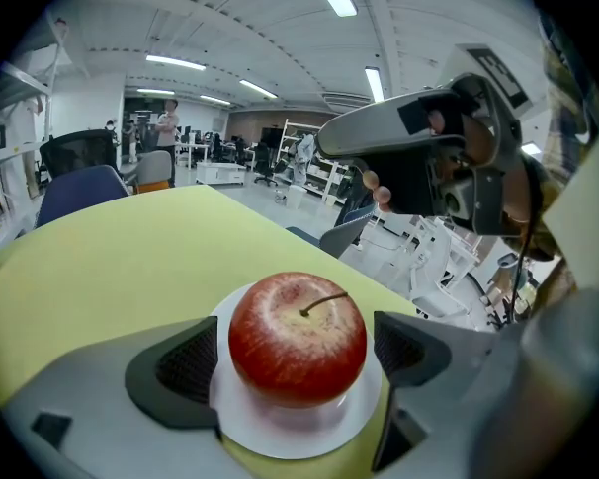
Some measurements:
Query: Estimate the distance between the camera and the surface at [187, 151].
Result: 4.0 metres.
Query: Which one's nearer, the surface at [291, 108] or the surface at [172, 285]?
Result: The surface at [172, 285].
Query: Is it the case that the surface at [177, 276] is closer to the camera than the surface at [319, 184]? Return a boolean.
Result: True
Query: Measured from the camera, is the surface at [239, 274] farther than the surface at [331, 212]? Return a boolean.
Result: False
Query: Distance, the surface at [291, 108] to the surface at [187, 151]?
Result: 3.8 metres.
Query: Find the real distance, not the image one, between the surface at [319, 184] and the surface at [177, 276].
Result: 4.6 metres.
